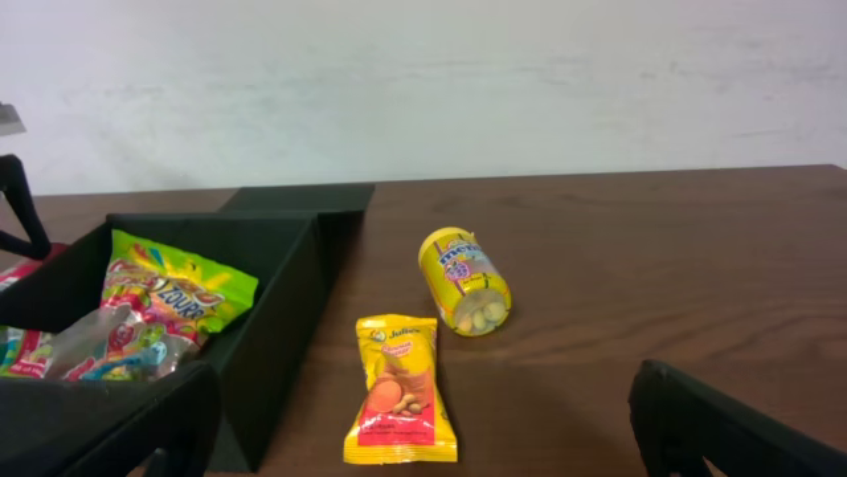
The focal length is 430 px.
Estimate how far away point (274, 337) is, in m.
0.283
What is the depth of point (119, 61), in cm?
55.2
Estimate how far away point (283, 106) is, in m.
0.574
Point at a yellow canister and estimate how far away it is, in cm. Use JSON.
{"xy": [469, 286], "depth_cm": 31.1}
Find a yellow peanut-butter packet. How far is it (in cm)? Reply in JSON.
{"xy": [401, 432], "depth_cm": 24.8}
